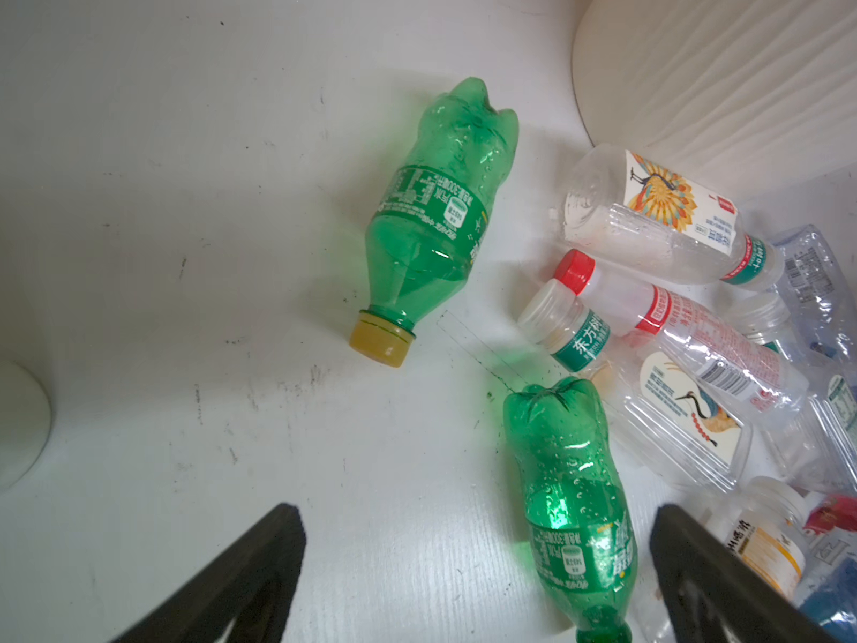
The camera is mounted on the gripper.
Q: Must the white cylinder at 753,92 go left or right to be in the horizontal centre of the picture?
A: Left
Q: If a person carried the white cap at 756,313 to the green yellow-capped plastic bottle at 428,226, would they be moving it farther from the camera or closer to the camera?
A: Closer
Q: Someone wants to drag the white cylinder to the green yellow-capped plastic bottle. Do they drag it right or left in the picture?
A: Left
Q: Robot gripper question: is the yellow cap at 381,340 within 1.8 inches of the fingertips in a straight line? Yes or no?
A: No
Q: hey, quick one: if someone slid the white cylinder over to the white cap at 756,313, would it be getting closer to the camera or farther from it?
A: Farther
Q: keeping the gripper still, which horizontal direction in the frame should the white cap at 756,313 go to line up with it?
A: Left
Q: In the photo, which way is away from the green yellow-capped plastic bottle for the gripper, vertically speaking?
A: Down
